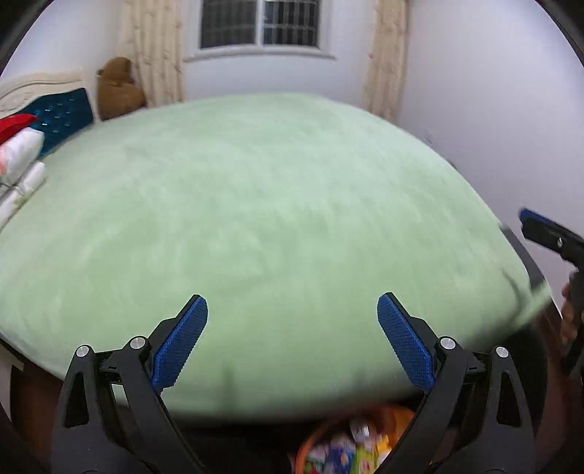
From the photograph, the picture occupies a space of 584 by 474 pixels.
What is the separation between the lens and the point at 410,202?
348 millimetres

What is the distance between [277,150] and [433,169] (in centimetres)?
40.7

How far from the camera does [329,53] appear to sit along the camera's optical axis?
1.698 meters

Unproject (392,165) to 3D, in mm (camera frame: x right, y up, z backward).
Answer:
(229, 167, -469)

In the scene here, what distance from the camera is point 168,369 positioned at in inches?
2.57

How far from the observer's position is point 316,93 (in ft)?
6.485

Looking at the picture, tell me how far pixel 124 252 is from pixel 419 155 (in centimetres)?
73.3

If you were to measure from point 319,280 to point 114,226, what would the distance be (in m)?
0.329

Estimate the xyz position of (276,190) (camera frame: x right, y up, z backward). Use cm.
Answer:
(-2.8, 7.6, -35.6)

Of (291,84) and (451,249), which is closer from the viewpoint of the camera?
(451,249)

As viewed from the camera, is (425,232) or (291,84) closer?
(425,232)

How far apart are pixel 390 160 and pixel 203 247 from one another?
0.467m

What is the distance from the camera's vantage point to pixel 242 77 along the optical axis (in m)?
1.761

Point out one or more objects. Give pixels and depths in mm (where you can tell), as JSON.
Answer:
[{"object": "orange bin", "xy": [310, 443]}, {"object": "bed", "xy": [277, 204], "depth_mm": 325}]

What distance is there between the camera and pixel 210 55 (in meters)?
1.550

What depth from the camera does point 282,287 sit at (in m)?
0.221

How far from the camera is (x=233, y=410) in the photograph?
14.3 cm

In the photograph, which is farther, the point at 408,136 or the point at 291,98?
the point at 291,98
